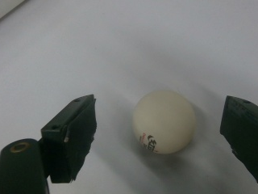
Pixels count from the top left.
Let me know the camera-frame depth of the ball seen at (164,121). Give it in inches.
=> Its depth is about 3.8 inches.
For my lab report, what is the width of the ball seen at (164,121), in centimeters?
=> Looks like 3.7 centimeters.
